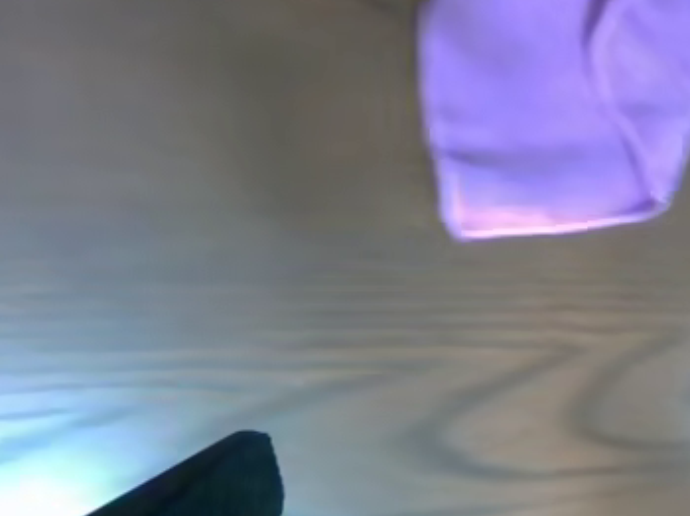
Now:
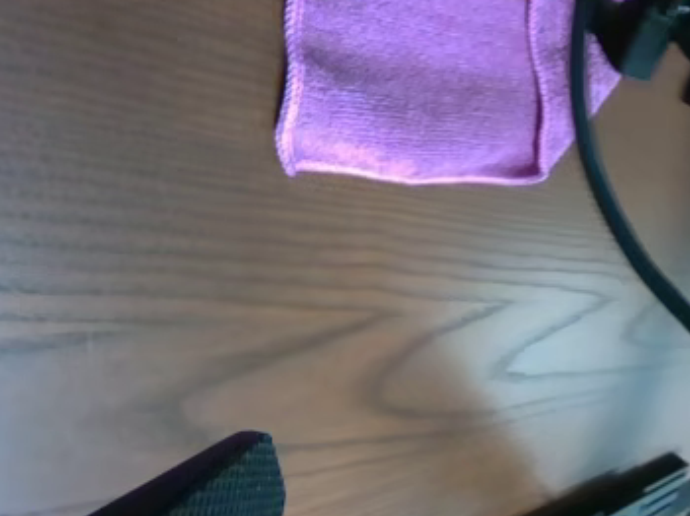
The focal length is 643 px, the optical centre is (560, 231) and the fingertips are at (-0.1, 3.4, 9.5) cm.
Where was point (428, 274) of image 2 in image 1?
[597, 309]
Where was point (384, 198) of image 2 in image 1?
[539, 249]
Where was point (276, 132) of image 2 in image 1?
[441, 212]
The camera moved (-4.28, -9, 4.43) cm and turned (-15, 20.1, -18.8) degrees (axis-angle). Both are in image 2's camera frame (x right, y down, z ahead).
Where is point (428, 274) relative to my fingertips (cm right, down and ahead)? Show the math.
Match in image 1: (597, 309)
Lens distortion: small
Without the rotation = (597, 309) rotated by (15, -20.1, 18.8) degrees = (368, 110)
Shift in y = 110 - 274 = -164 px
Pixels from centre = 110 - 231 = -121 px
Depth = (focal length × move down - pixels from centre × move ahead) / shift = (643 × (-9) - (-121) × 4.43) / (-164) = (-5787 - (-536.03)) / (-164) = -5250.97 / (-164) = 32.0 cm
Right of the camera = (x - centre x) × depth / focal length = (428 - 560) × 32.0 / 643 = -6.6 cm
Down from the camera = (y - centre y) × depth / focal length = (274 - 231) × 32.0 / 643 = 2.1 cm
From the fingertips = (right, down, depth) - fingertips = (-6.6, 2.1, 32.0) - (-0.1, 3.4, 9.5) = (-6.5, -1.3, 22.5) cm
Would the fingertips close on that exact spot? no
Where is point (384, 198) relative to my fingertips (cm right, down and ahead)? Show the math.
Match in image 1: (539, 249)
Lens distortion: small
Without the rotation = (539, 249) rotated by (15, -20.1, 18.8) degrees = (324, 25)
Shift in y = 25 - 198 = -173 px
Pixels from centre = 25 - 231 = -206 px
Depth = (focal length × move down - pixels from centre × move ahead) / shift = (643 × (-9) - (-206) × 4.43) / (-173) = (-5787 - (-912.58)) / (-173) = -4874.42 / (-173) = 28.2 cm
Right of the camera = (x - centre x) × depth / focal length = (384 - 560) × 28.2 / 643 = -7.7 cm
Down from the camera = (y - centre y) × depth / focal length = (198 - 231) × 28.2 / 643 = -1.4 cm
From the fingertips = (right, down, depth) - fingertips = (-7.7, -1.4, 28.2) - (-0.1, 3.4, 9.5) = (-7.6, -4.8, 18.7) cm
Would the fingertips close on that exact spot? no
